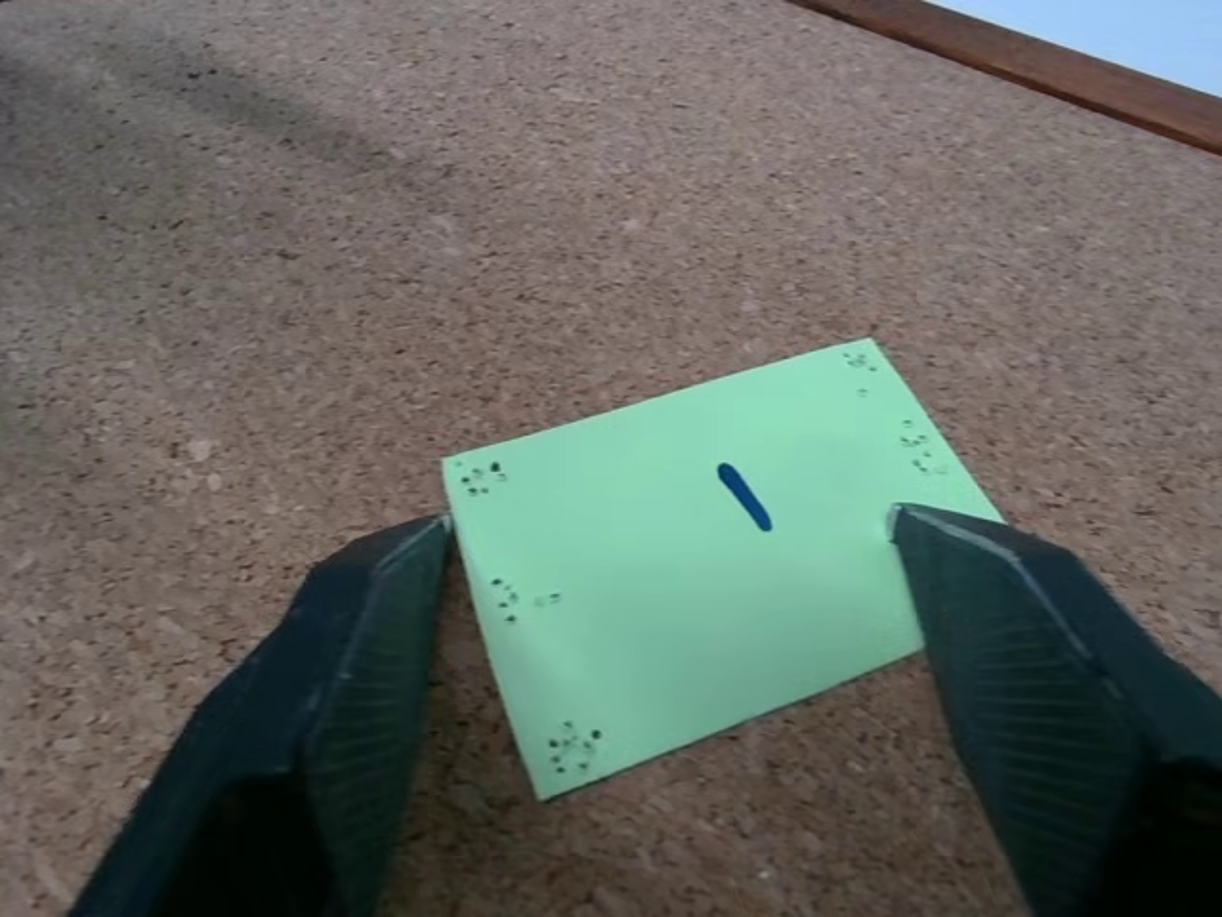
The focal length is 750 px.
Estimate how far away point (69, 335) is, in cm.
12.8
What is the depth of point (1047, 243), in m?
0.142
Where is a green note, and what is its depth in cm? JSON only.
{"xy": [655, 616], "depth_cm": 10.0}
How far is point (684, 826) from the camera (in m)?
0.086
